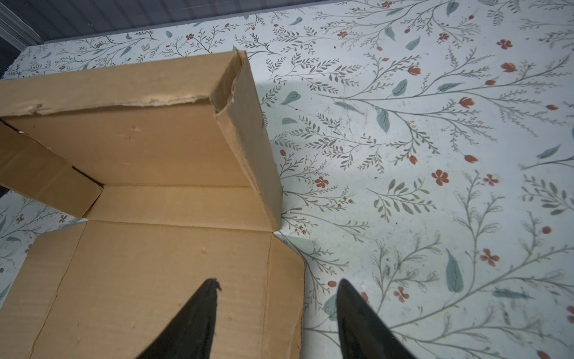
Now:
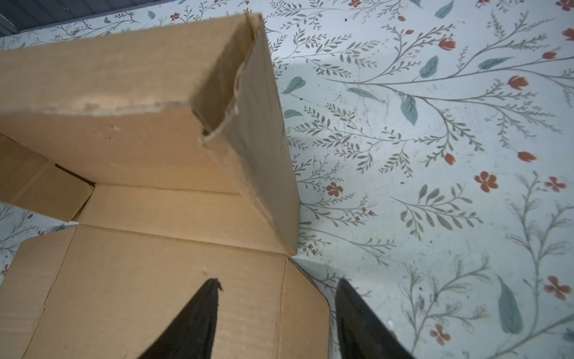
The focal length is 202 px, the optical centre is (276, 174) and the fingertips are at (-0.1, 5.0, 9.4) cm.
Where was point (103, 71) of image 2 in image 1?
[155, 83]
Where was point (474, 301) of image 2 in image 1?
[428, 268]
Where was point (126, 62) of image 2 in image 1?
[168, 77]
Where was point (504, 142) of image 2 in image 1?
[454, 148]
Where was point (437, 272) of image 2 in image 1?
[400, 247]
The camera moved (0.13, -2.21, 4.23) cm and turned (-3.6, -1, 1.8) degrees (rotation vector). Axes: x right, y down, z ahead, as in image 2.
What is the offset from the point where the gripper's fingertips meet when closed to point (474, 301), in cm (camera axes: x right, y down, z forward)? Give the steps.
Match in image 1: (428, 268)
Lens distortion: small
With the camera's turn undone = (428, 268) rotated by (3.6, 1, -1.8) degrees = (432, 249)
Disparity in y = 249 - 301 = -52 px
Pixels from centre = 249 - 174 = 75 px
Depth = (focal length · move down - pixels from centre · move ahead) / disparity = (202 · (-2.21) - 75 · 4.23) / (-52) = (-446.42 - 317.25) / (-52) = -763.67 / (-52) = 14.7 cm
Right of the camera ≈ 14.5 cm
Down from the camera ≈ 8.7 cm
From the fingertips = (right, down, depth) - fingertips = (14.5, 8.7, 14.7) - (-0.1, 5.0, 9.4) = (14.6, 3.7, 5.3) cm
Between the fingers? no
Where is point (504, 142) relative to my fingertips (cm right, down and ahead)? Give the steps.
Match in image 1: (454, 148)
Lens distortion: small
With the camera's turn undone = (454, 148) rotated by (3.6, 1, -1.8) degrees = (461, 129)
Disparity in x = 461 - 504 = -43 px
Pixels from centre = 461 - 276 = 185 px
Depth = (focal length · move right - pixels from centre · move ahead) / disparity = (202 · 0.13 - 185 · 4.23) / (-43) = (26.26 - 782.55) / (-43) = -756.29 / (-43) = 17.6 cm
Right of the camera ≈ 20.0 cm
Down from the camera ≈ -2.6 cm
From the fingertips = (right, down, depth) - fingertips = (20.0, -2.6, 17.6) - (-0.1, 5.0, 9.4) = (20.1, -7.6, 8.2) cm
Between the fingers? no
